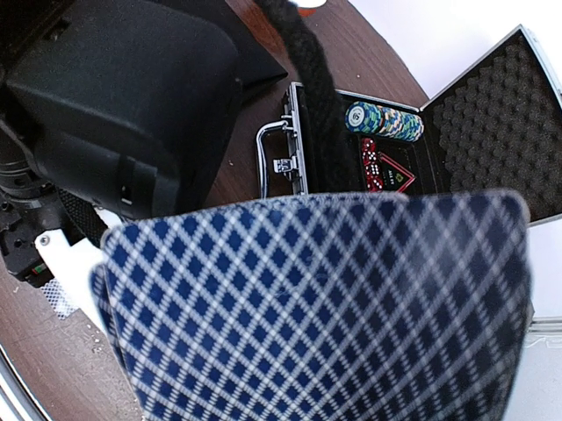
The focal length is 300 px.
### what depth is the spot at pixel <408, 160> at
Approximately 0.394m

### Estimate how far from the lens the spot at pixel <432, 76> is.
Approximately 0.450m

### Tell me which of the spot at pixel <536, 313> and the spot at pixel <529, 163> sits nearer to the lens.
The spot at pixel <529, 163>

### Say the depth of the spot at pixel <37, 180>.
Approximately 0.102m

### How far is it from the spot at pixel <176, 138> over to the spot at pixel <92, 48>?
Approximately 0.032m

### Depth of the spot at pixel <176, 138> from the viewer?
Approximately 0.057m

